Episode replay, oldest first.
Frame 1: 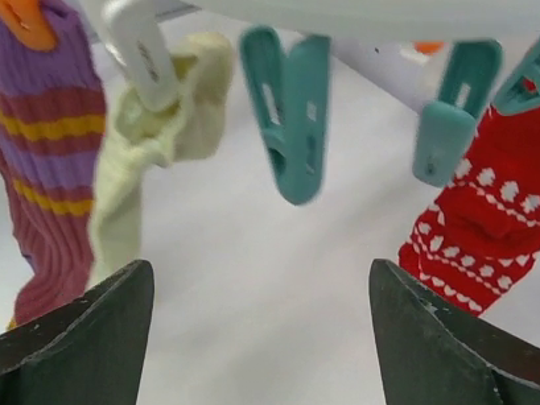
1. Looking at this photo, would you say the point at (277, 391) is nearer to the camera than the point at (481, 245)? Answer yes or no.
No.
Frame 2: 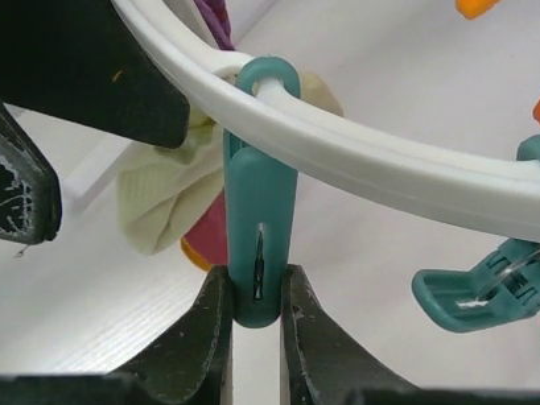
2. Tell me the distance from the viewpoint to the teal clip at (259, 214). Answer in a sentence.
Judging by eye, the teal clip at (259, 214) is 11.2 cm from the camera.
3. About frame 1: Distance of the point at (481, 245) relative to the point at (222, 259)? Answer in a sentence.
The estimated distance from the point at (481, 245) to the point at (222, 259) is 23.7 cm.
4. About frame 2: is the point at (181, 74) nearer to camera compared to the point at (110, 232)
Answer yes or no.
Yes.
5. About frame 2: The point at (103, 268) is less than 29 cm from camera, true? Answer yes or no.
No.
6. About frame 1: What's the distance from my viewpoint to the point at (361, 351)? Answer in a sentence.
Relative to the camera, the point at (361, 351) sits at a depth of 43.2 cm.
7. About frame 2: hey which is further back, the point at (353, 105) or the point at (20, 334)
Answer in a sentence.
For the point at (353, 105) versus the point at (20, 334), the deeper object is the point at (353, 105).
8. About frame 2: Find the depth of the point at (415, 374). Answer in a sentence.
The point at (415, 374) is at a depth of 41.2 cm.
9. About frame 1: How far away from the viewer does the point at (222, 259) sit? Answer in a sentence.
The camera is separated from the point at (222, 259) by 48.2 cm.
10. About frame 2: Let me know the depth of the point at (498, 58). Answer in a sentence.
The depth at the point at (498, 58) is 55.4 cm.
